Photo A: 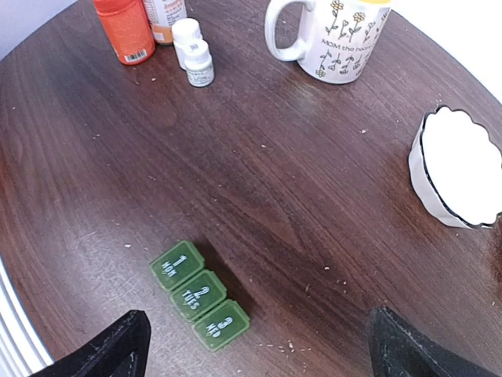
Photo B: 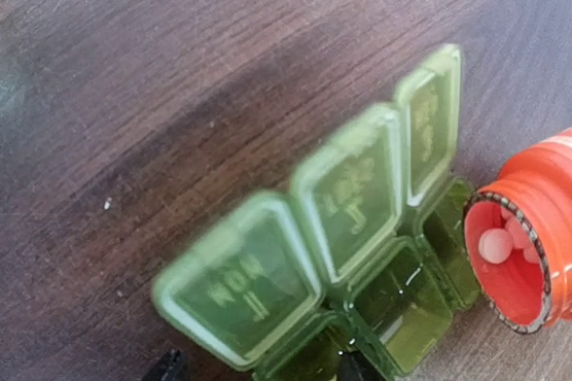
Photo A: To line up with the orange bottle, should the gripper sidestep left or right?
left
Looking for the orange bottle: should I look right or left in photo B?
right
